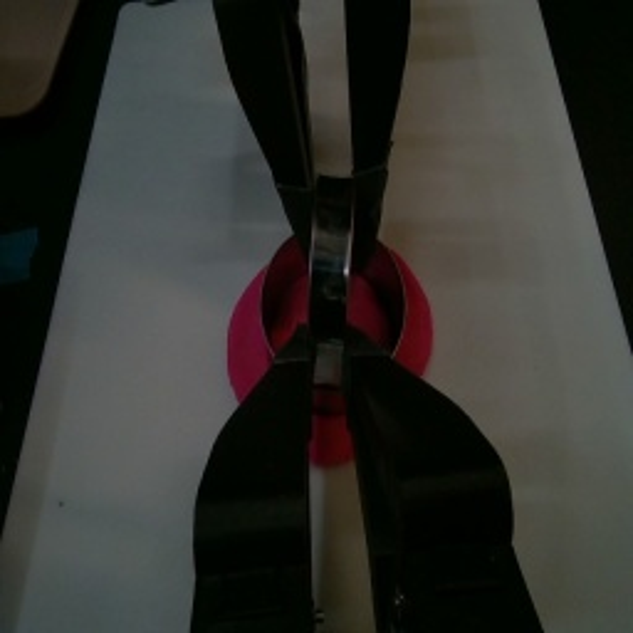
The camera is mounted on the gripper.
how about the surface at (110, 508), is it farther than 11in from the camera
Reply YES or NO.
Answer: NO
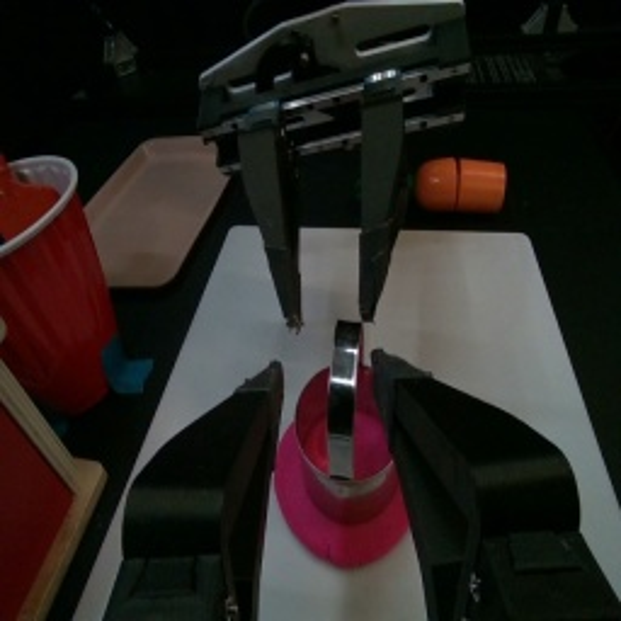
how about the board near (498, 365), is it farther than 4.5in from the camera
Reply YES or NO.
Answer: YES
